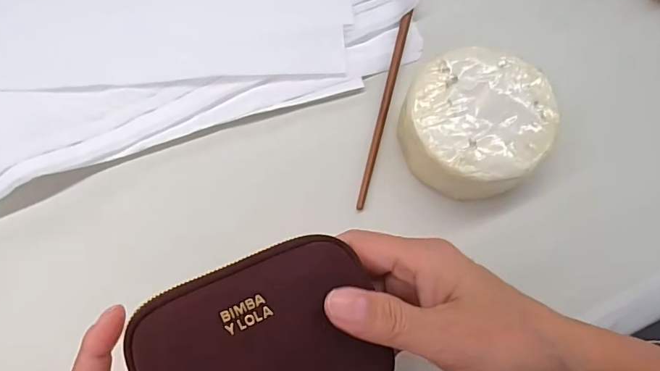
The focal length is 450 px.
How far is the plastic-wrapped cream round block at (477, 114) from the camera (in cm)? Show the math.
Opposite edges: (398, 123), (559, 123)
True size ≈ 10.8 cm
Size in pixels = 559 - 398 = 161 px
Distance = focal length · true size / size in pixels = 450 · 10.8 / 161 = 30.2 cm
